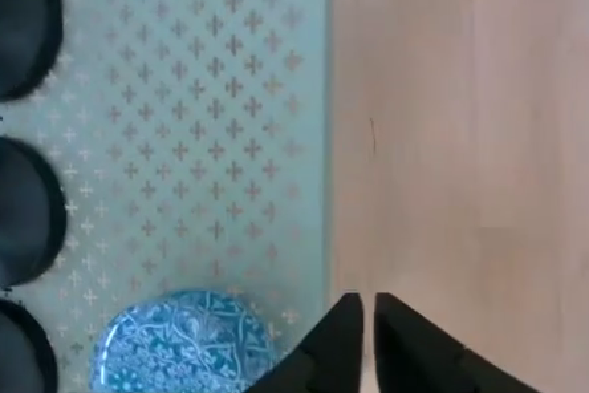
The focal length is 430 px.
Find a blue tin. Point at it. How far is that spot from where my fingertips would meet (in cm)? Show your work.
Where the fingertips would meet: pixel (364, 311), depth ≈ 11.0 cm
Blue tin: pixel (182, 341), depth ≈ 14.2 cm
Ahead = object depth - fingertip depth = 14.2 - 11.0 = 3.2 cm
Right of the fingertips ≈ -5.7 cm
Down from the fingertips ≈ 1.6 cm
Total distance = sqrt(ahead^2 + right^2 + down^2) = sqrt(3.2^2 + (-5.7)^2 + 1.6^2) = 6.7 cm
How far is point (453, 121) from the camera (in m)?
0.277
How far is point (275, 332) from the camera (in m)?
0.171
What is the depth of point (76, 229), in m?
0.191
